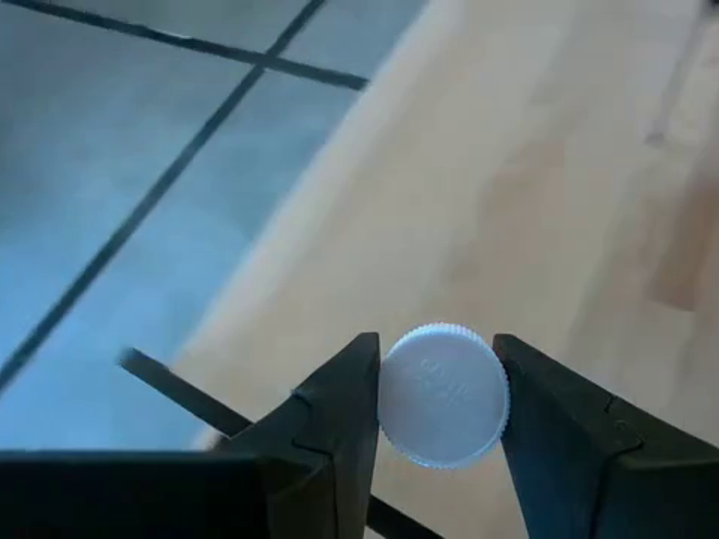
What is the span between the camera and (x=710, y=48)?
1.559 feet

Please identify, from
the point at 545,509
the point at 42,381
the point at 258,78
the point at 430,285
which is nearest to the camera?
the point at 545,509

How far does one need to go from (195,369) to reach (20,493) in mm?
259

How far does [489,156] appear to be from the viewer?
29.9 cm

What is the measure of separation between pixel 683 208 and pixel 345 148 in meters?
0.30

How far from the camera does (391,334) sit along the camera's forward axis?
0.26m

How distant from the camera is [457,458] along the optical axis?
0.10m

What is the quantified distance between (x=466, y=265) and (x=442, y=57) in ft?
0.58

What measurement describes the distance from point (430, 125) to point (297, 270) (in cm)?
13.3

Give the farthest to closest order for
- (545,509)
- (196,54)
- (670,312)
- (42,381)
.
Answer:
(196,54)
(42,381)
(670,312)
(545,509)

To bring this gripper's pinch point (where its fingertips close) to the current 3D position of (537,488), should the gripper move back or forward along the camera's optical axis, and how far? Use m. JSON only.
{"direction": "back", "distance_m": 0.030}

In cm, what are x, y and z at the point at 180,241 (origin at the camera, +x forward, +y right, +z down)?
(175.3, -62.1, -9.7)

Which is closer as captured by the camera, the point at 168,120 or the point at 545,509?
the point at 545,509

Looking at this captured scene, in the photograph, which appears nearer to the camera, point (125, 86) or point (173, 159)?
point (173, 159)

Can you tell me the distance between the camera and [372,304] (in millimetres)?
273

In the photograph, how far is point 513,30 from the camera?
34.8 cm

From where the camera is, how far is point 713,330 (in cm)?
35.0

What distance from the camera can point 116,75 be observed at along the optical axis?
2327mm

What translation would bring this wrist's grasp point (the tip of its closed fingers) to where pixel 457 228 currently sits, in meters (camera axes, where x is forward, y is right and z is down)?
(0.172, 0.038, -0.044)

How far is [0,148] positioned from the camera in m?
2.29

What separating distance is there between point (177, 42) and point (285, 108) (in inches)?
32.51

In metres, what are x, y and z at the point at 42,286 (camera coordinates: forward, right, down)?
(1.835, -1.136, 0.062)

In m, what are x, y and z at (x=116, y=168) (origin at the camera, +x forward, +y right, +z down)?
(2.025, -0.970, -0.406)

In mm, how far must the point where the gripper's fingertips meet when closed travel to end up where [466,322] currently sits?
149

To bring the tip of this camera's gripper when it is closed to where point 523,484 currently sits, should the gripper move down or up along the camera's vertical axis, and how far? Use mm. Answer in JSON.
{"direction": "down", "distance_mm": 19}

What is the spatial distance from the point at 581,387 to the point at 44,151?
2.59m
